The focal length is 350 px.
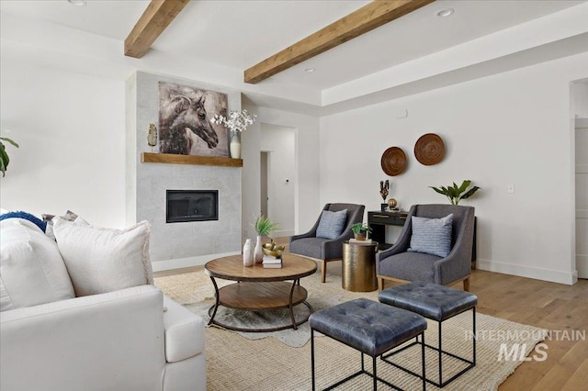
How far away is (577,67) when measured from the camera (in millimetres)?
4043

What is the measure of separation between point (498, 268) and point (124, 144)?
18.1 feet

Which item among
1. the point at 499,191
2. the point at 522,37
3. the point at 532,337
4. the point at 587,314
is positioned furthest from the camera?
the point at 499,191

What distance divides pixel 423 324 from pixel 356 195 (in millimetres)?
5063

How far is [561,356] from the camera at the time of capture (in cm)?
226

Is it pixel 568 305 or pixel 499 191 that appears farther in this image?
pixel 499 191

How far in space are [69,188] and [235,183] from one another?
2.26 m

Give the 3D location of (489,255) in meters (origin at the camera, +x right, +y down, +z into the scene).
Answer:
(2.69, 0.83, 4.79)

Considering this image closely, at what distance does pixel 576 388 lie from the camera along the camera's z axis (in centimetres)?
191

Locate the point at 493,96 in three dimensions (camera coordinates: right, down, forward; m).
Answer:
(2.75, -1.36, 4.77)

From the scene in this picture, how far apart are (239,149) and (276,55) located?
1.49 meters

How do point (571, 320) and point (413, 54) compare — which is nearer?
point (571, 320)

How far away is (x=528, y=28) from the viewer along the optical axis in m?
3.84

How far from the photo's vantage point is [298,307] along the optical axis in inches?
124

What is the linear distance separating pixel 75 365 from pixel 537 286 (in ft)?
14.7

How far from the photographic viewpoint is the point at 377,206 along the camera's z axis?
638 cm

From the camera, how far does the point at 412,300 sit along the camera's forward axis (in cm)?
209

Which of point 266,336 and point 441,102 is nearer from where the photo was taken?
point 266,336

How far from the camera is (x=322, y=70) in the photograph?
5355 mm

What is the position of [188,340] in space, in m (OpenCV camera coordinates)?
(-0.47, 0.64, 1.54)

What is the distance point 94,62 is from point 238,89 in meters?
1.99

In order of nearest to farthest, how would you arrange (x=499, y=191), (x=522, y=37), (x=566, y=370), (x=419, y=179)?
(x=566, y=370) < (x=522, y=37) < (x=499, y=191) < (x=419, y=179)

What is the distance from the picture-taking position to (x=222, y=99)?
5344 millimetres
